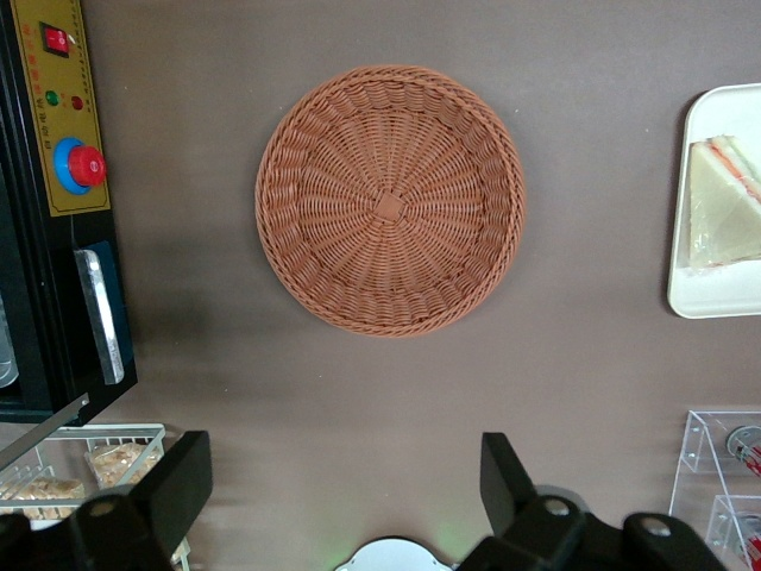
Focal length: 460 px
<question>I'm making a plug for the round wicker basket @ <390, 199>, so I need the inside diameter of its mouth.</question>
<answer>27 centimeters</answer>
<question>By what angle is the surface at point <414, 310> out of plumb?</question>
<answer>42°</answer>
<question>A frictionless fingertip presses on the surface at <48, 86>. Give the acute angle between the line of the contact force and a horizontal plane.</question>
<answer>2°</answer>
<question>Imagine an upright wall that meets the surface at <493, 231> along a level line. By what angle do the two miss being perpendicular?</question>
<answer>57°</answer>
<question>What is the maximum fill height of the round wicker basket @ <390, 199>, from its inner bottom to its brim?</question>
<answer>4 centimeters</answer>
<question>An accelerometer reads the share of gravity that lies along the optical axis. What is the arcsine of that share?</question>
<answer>73°</answer>
